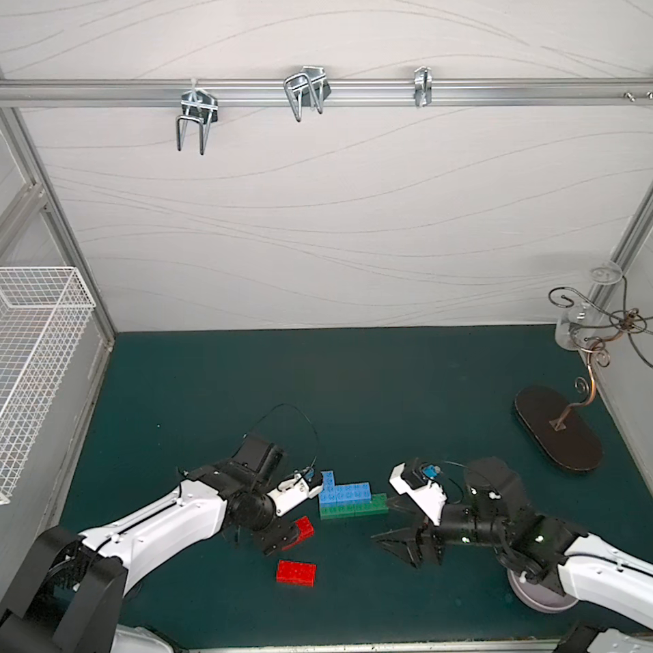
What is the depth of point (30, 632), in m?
0.440
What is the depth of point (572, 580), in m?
0.573
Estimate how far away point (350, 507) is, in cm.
93.5
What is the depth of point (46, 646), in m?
0.431
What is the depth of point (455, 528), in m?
0.692
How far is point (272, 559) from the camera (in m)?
0.793
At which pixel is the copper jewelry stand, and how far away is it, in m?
(572, 432), 1.035 m
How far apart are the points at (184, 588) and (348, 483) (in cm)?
33.8
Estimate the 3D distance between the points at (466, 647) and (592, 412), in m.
0.558
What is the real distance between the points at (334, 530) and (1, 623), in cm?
57.0
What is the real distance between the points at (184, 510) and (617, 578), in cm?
48.0
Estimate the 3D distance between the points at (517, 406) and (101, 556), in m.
0.883
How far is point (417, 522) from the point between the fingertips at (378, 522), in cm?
9.0
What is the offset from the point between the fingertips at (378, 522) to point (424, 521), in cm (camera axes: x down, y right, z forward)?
-2.3, 5.6, -7.6
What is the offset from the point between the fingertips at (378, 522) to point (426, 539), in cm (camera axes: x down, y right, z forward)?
-0.2, 5.7, -8.9
